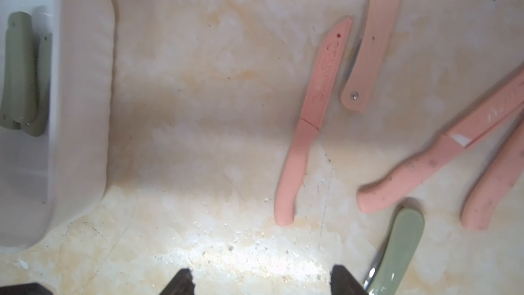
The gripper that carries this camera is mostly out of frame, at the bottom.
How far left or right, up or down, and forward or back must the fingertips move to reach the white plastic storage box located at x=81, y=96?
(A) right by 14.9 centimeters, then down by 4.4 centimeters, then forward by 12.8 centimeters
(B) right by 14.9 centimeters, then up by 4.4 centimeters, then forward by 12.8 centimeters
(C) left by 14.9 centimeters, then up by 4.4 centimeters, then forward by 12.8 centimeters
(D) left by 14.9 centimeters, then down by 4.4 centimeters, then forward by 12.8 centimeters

(C)

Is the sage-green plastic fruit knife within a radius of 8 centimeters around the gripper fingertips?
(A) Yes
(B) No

(B)

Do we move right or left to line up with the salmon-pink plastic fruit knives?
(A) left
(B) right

(B)

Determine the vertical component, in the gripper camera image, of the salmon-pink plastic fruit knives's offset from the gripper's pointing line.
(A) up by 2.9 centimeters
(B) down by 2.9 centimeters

(A)

